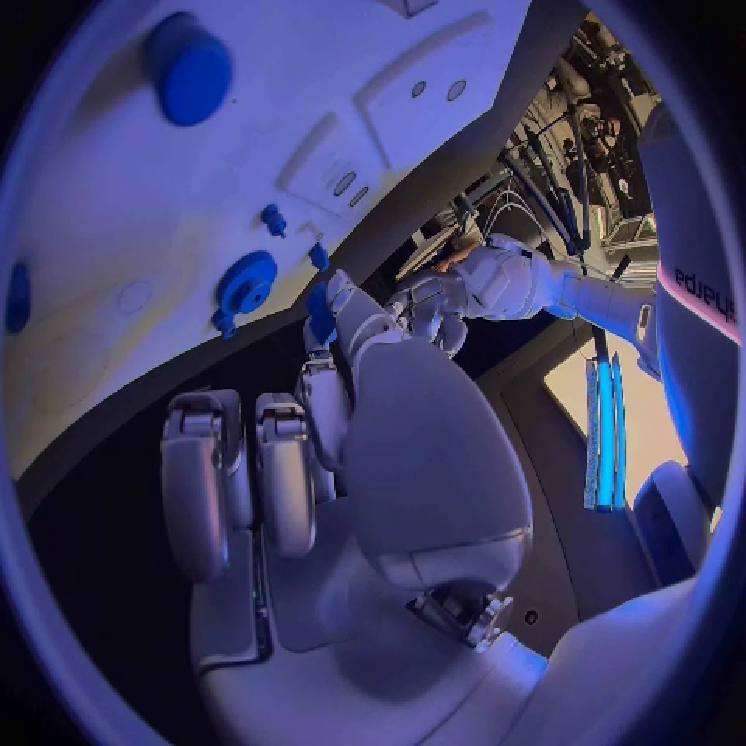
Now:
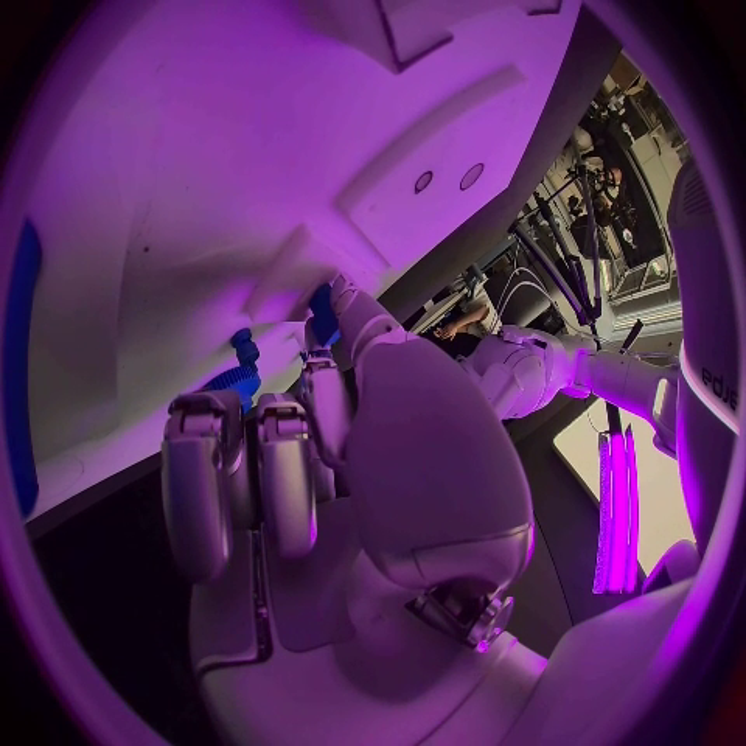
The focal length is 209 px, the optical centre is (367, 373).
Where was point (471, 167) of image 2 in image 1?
[455, 82]
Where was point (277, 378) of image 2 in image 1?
[286, 282]
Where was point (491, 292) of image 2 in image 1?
[483, 228]
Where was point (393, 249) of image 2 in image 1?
[395, 147]
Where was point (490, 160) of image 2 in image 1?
[471, 79]
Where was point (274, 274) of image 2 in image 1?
[306, 148]
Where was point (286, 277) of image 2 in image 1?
[316, 151]
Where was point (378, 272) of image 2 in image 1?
[379, 172]
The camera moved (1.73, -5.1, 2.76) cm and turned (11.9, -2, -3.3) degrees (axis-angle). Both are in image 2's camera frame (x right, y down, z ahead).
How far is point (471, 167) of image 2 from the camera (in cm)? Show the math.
Match in image 1: (455, 82)
Lens distortion: too large to triangulate
Depth by eye ≈ 9.8 cm
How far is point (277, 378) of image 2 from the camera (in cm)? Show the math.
Match in image 1: (286, 282)
Lens distortion: too large to triangulate
Depth by eye ≈ 23.9 cm
